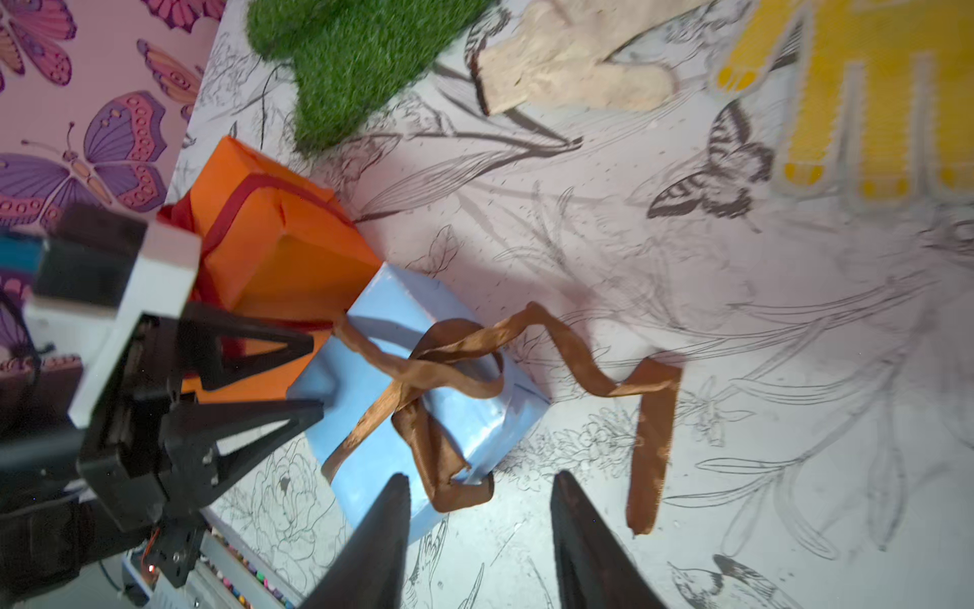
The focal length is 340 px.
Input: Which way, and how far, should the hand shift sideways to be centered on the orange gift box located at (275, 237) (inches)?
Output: 5.8 left
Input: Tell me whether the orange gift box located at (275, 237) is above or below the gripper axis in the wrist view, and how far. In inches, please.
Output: 0.6 up
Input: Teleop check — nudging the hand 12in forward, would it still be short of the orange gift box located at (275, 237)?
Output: no
